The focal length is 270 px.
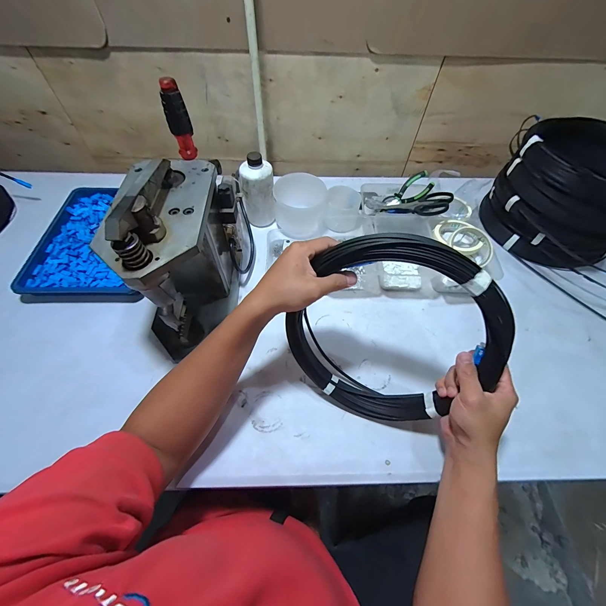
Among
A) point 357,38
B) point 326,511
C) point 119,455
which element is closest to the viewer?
point 119,455

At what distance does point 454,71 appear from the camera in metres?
0.690

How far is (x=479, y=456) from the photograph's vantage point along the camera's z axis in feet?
1.077

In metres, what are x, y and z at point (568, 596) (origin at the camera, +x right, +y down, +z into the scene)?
(0.814, 0.902, 0.837)

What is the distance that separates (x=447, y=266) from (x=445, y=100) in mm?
717

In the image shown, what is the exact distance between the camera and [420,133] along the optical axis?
819 mm

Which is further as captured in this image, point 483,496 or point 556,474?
point 556,474

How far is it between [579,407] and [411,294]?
334 millimetres

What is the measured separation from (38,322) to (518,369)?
91.4 cm

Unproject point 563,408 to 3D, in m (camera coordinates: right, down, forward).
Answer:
(0.444, 0.180, 0.466)

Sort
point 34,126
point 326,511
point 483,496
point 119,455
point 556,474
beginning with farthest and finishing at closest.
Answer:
point 326,511 → point 34,126 → point 556,474 → point 483,496 → point 119,455

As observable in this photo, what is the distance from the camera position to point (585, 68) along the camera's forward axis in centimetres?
69.0

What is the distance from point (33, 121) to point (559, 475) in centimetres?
138.4

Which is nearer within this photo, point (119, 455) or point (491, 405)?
point (119, 455)

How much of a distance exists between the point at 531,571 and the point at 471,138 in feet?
4.503

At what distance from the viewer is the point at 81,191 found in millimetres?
665

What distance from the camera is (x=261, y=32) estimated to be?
0.618m

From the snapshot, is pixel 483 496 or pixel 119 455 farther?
pixel 483 496

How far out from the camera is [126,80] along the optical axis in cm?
69.0

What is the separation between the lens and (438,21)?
2.022 feet

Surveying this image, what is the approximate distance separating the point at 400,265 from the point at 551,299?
320 mm

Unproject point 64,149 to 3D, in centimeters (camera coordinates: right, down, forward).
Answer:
(-69.5, -44.8, 79.4)

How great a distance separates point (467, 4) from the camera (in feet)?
1.942
